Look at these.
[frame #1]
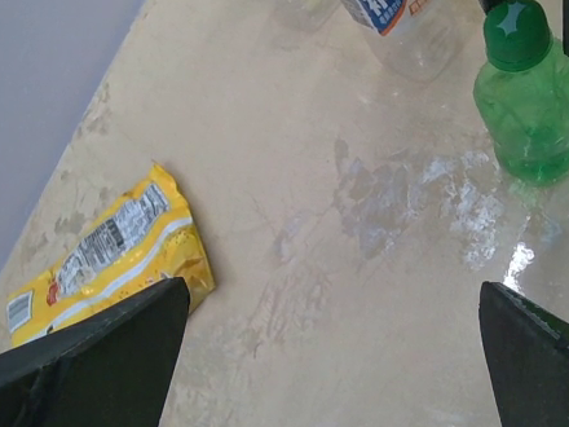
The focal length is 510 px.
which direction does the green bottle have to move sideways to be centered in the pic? Left
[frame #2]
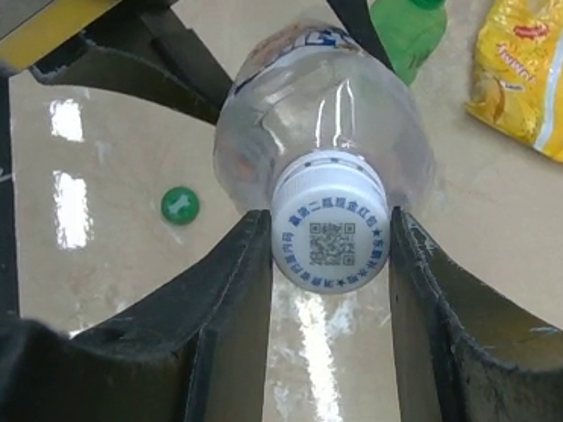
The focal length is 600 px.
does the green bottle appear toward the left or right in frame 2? Right
